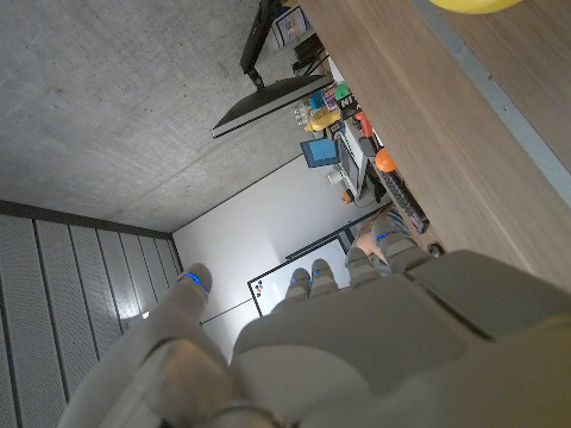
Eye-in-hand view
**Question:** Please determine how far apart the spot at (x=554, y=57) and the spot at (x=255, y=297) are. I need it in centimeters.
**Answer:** I get 206.0 centimeters.

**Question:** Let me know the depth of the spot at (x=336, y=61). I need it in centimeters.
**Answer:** About 54.6 centimeters from the camera.

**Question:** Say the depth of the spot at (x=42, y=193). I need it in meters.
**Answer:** Approximately 1.351 meters.

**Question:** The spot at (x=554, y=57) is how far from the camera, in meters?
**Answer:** Its depth is about 0.179 meters.

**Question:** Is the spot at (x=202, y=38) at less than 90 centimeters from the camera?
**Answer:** No

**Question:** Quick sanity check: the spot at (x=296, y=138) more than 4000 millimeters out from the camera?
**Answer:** No

